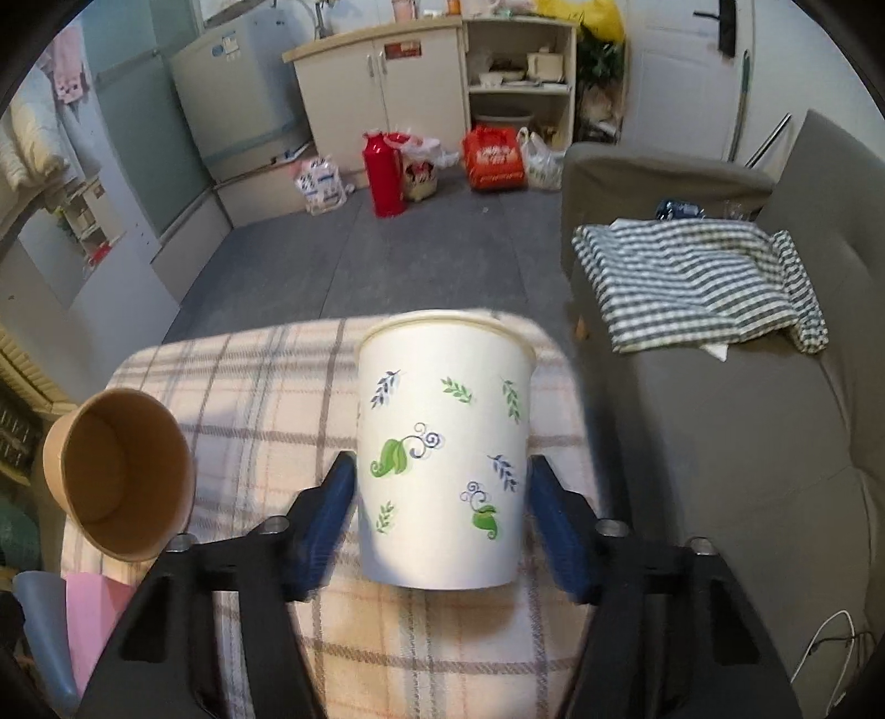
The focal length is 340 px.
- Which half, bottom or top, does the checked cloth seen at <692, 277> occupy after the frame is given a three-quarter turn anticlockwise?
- bottom
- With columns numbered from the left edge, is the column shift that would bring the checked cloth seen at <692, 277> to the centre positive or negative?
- negative
